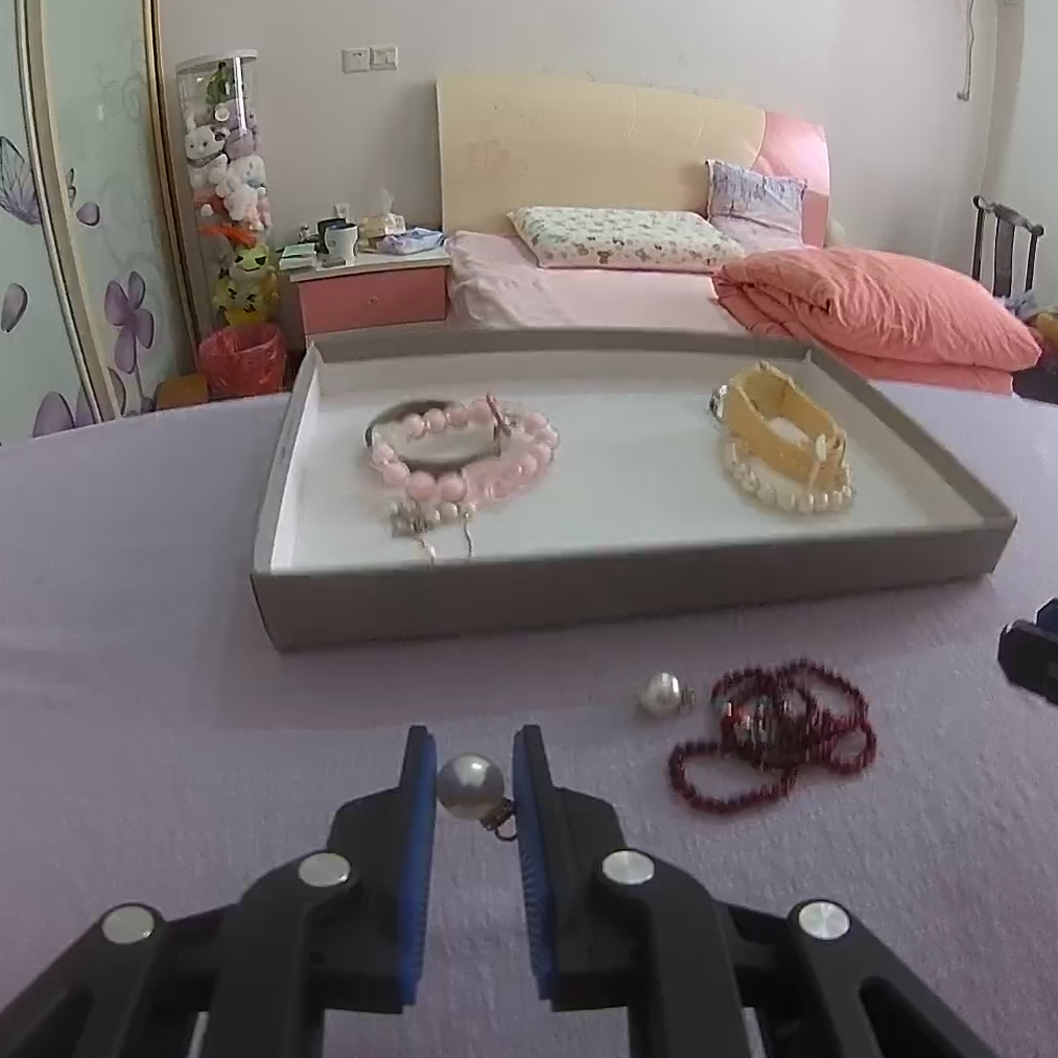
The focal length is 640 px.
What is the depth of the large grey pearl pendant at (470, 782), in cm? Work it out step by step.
Real span ≈ 1.3 cm
Edges: (470, 754), (470, 820)
Span in the image = 820 - 754 = 66 px
Depth = focal length · real span / span in the image = 640 · 1.3 / 66 = 12.6 cm
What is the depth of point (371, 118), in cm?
162.4
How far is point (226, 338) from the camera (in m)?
1.755
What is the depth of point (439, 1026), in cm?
12.6
